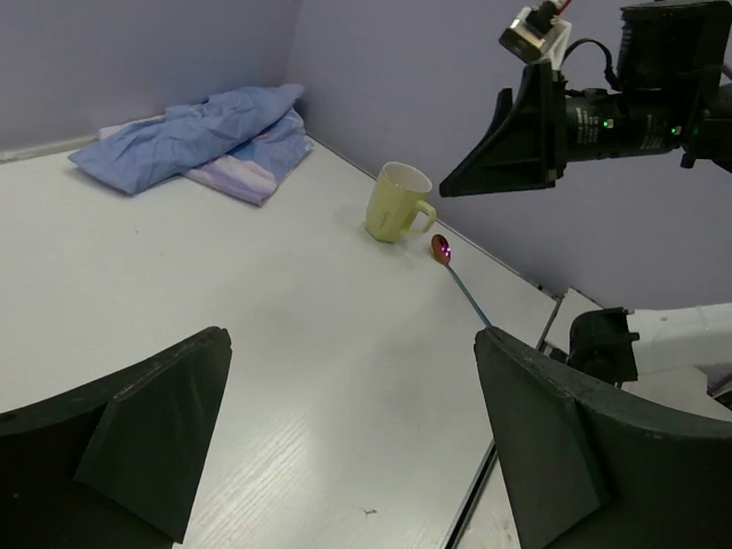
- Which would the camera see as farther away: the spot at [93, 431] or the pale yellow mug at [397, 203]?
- The pale yellow mug at [397, 203].
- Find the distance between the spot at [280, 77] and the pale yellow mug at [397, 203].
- Roughly 19.3 inches.
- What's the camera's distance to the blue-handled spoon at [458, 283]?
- Roughly 28.7 inches.
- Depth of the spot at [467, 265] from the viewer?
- Roughly 30.5 inches.
